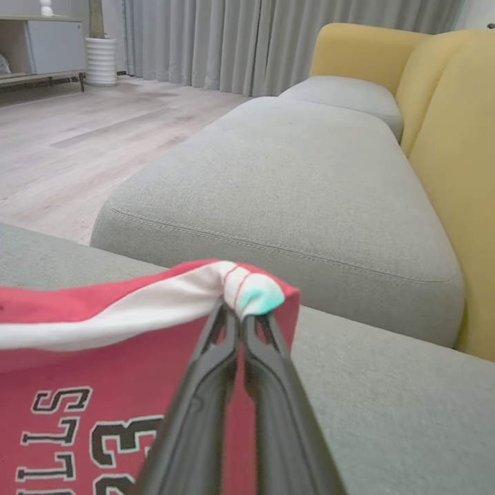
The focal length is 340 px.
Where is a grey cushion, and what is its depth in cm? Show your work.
Position in the image: (284, 193)
Endpoints: (158, 160), (448, 242)
Size in pixels = √((448 - 158)² + (242 - 160)²) = 301 px
Physical size ≈ 50.7 cm
Depth = focal length × physical size / size in pixels = 340 × 50.7 / 301 = 57.3 cm
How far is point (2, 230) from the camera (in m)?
0.35
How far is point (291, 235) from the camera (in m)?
0.47
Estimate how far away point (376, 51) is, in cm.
216.0
